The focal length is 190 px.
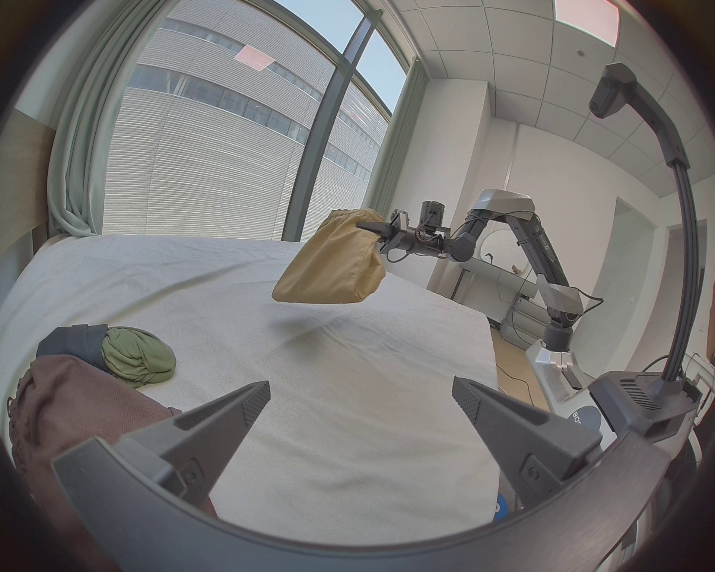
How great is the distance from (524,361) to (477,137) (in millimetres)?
2554

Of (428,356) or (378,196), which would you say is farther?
(378,196)

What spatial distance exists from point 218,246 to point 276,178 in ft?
2.526

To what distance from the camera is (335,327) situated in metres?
0.497

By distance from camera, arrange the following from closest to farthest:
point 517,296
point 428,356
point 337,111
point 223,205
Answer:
point 428,356
point 223,205
point 337,111
point 517,296

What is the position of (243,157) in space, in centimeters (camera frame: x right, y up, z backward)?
(-74.0, 84.1, -100.2)

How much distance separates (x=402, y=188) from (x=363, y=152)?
1.990 feet

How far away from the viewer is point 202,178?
2.829 ft

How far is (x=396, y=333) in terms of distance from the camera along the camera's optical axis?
56.2cm

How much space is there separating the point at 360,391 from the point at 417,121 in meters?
2.787

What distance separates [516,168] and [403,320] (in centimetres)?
300.9

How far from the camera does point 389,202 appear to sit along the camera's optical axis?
2129 mm

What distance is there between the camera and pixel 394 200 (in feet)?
7.057

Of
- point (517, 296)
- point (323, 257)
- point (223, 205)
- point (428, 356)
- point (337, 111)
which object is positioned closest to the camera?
point (323, 257)

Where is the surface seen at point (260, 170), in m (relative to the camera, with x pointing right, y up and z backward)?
(-0.673, 0.810, -1.145)

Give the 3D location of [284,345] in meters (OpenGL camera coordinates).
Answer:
(-0.148, -0.120, -0.373)

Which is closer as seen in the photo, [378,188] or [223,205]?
[223,205]

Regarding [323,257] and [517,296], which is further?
[517,296]

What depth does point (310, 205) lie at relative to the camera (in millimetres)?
1559

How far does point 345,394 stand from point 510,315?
2.634m

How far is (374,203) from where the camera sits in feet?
6.408

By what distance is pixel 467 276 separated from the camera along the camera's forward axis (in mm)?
2417

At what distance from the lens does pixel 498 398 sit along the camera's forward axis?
0.060 meters
